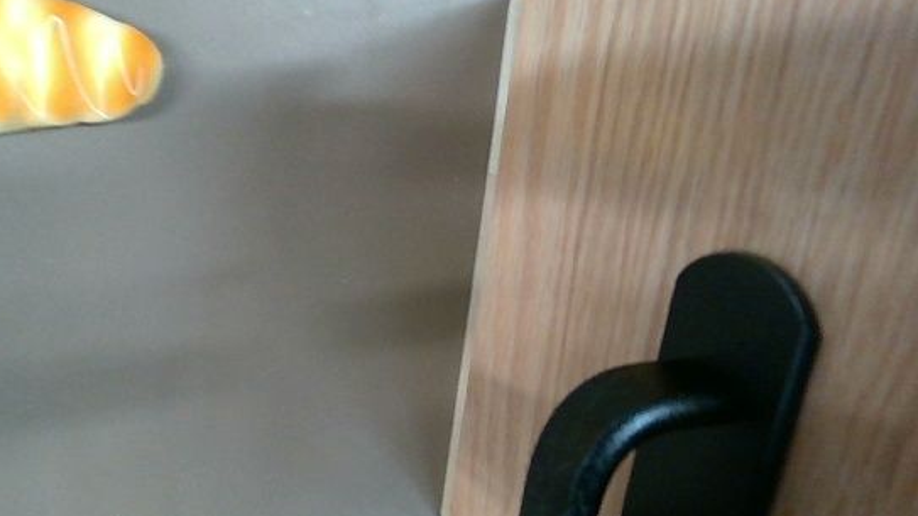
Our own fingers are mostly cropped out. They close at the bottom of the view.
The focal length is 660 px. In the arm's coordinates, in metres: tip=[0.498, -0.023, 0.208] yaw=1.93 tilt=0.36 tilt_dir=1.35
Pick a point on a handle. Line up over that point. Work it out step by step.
Handle: at (634, 505)
Spot straight below the gripper: (241, 263)
Error right in the image ≈ 0.059 m
Error up in the image ≈ 0.012 m (measured in the arm's xy plane; from this camera angle, the point appears below the landing spot)
Image right, in the arm's axes = (cos(yaw), sin(yaw)) = (cos(1.93), sin(1.93)) = (-0.352, 0.936)
Image up, in the arm's axes = (-sin(yaw), cos(yaw)) = (-0.936, -0.352)
Move = error right * image right + error up * image up = 0.059 * (-0.352, 0.936) + 0.012 * (-0.936, -0.352) = (-0.032, 0.051) m
Goal = tip + move = (0.498, -0.023) + (-0.032, 0.051) = (0.466, 0.028) m
Length of the move = sqrt((-0.032)^2 + 0.051^2) = 0.060 m
Already lined up (within 0.02 m)? 0.060 >= 0.02, so no
